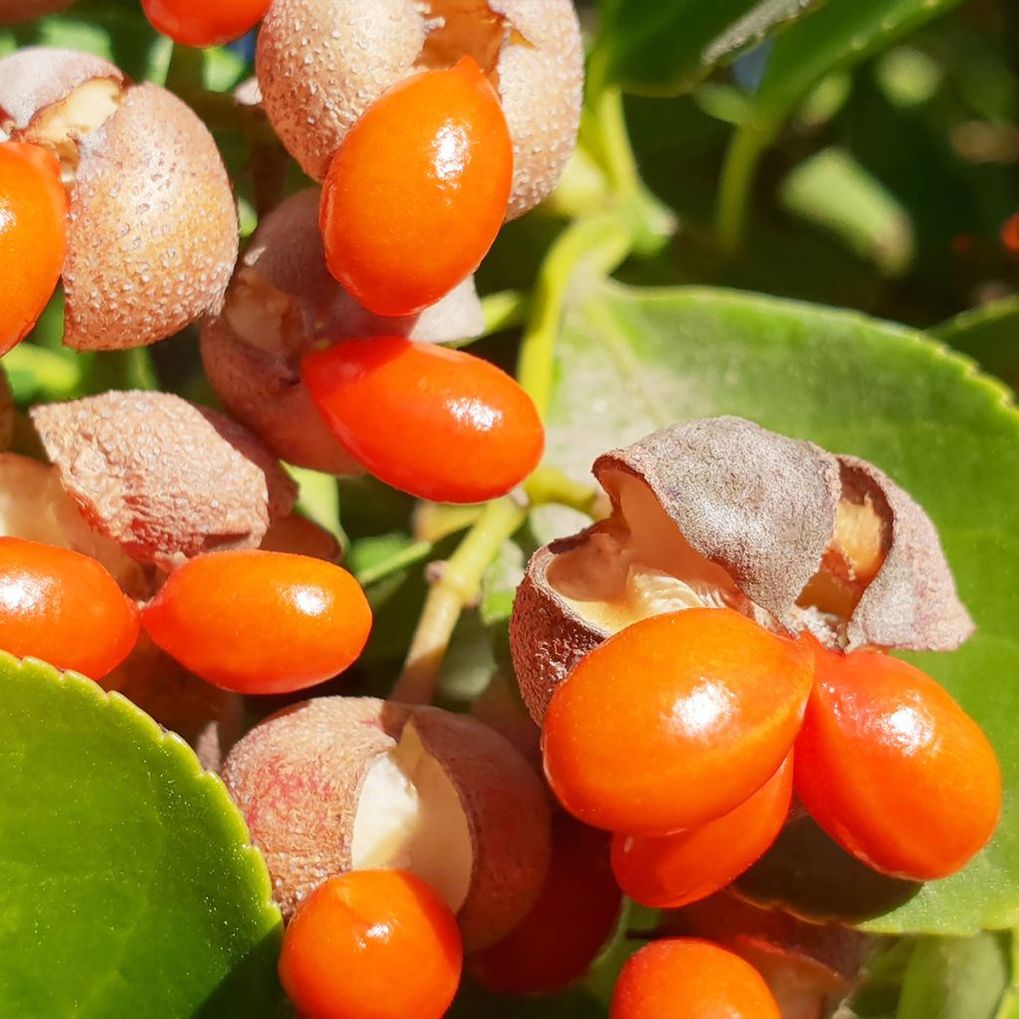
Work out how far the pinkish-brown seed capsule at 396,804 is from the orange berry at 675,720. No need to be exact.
1 centimeter

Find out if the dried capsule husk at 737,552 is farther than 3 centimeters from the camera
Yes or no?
yes

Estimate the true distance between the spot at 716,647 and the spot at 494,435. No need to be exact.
1 centimeter

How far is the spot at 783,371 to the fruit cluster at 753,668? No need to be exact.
2 centimeters

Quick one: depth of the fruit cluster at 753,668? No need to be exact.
5 centimeters

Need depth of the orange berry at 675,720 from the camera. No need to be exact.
5 centimeters

